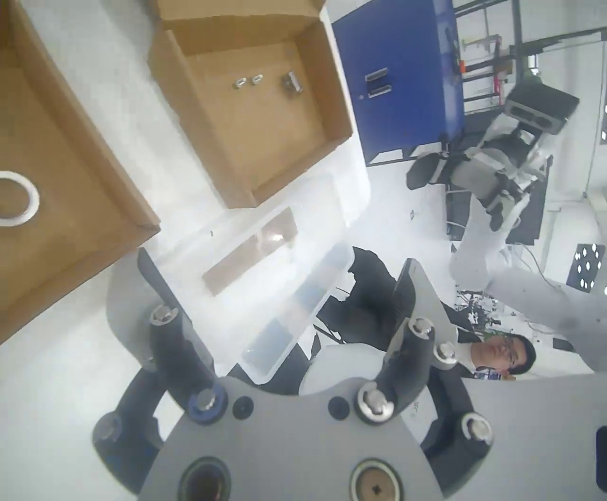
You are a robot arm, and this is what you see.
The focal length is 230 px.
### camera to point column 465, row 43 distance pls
298.5 cm

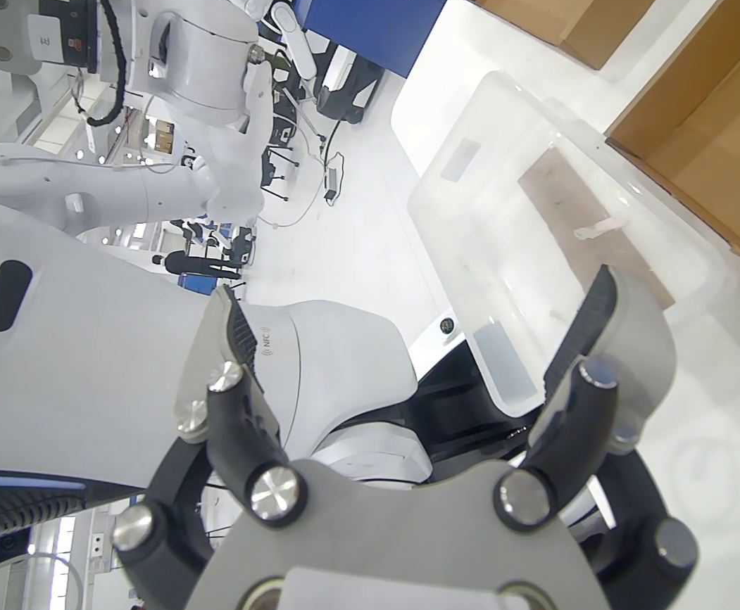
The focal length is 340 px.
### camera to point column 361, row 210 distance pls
219.0 cm

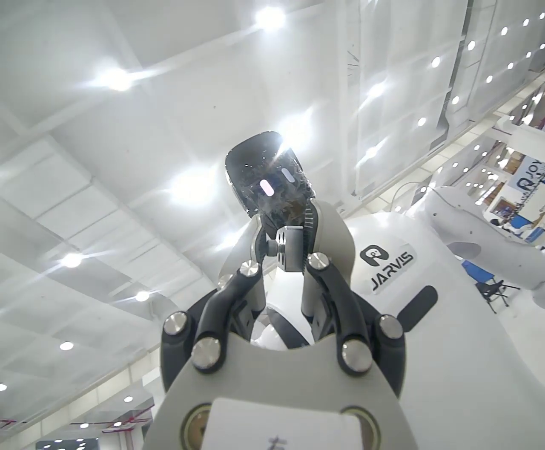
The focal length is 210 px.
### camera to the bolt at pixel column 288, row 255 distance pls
11.7 cm

